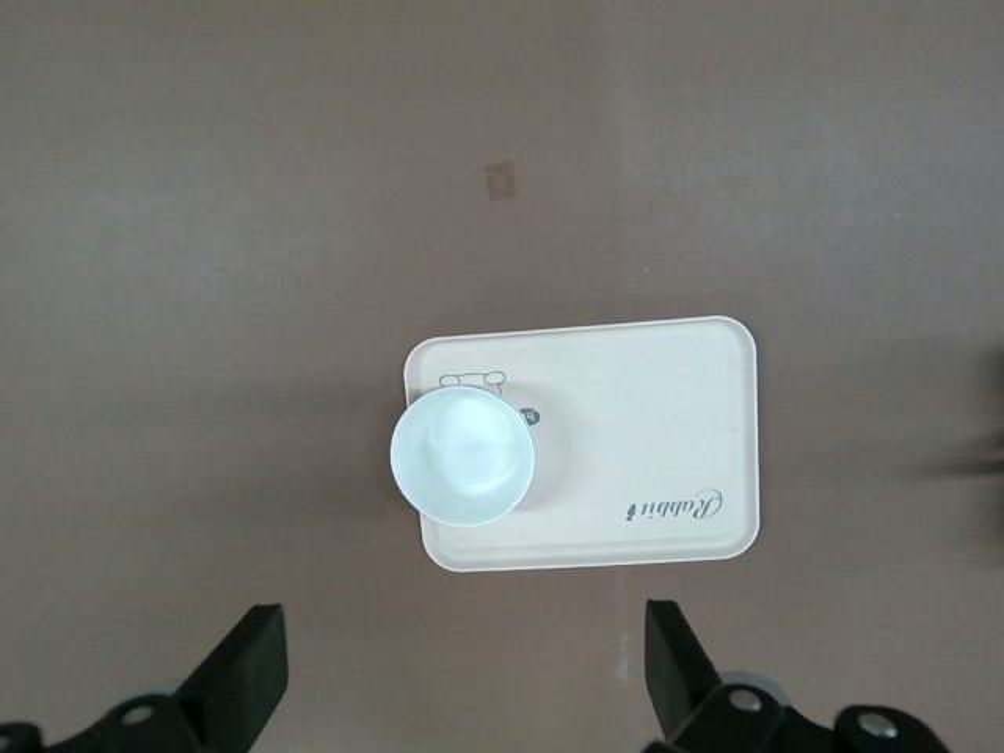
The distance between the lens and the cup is 54.3 cm.
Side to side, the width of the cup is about 12.0 cm.
